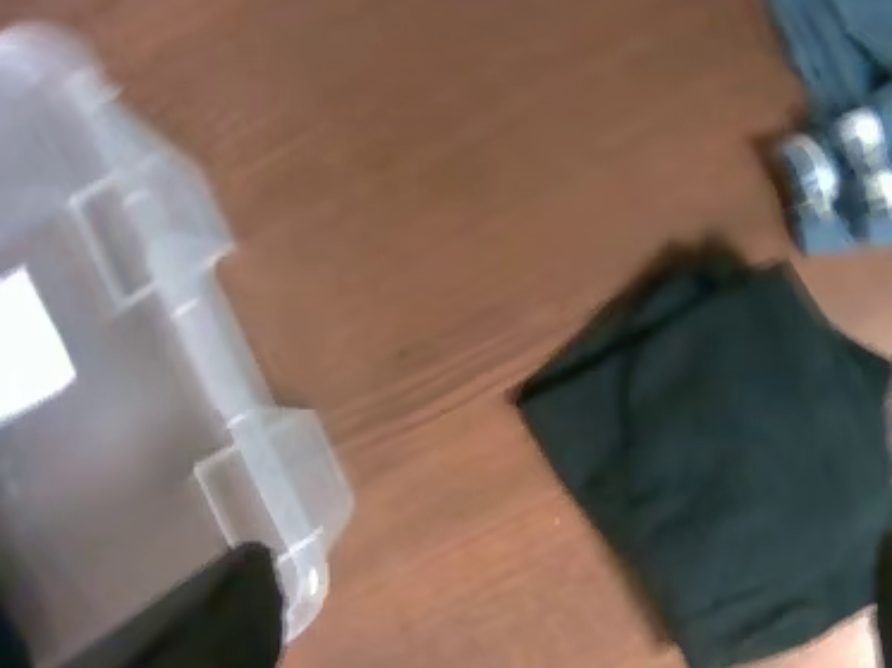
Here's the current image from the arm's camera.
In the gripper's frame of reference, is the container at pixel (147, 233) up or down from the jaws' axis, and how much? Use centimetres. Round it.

Down by 4 cm

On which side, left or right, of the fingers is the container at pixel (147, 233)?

Left

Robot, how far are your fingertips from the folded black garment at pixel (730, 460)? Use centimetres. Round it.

34 cm

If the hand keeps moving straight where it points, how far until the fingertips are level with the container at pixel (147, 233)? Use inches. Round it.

9 in

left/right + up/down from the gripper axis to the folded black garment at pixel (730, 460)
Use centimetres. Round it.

Right by 10 cm, then down by 18 cm

